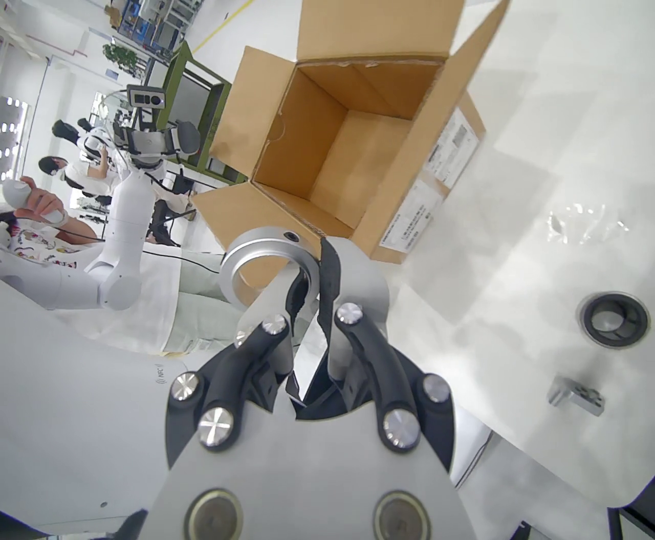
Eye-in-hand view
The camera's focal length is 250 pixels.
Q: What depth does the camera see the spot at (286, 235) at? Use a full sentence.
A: The spot at (286, 235) sits 119 millimetres from the camera.
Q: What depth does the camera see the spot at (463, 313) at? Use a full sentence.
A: The spot at (463, 313) sits 343 millimetres from the camera.
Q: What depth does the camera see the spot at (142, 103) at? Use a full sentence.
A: The spot at (142, 103) sits 456 millimetres from the camera.
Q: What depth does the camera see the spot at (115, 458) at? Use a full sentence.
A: The spot at (115, 458) sits 229 millimetres from the camera.
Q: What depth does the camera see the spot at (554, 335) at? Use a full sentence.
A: The spot at (554, 335) sits 266 millimetres from the camera.
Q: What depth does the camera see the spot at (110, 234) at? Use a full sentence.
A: The spot at (110, 234) sits 554 millimetres from the camera.
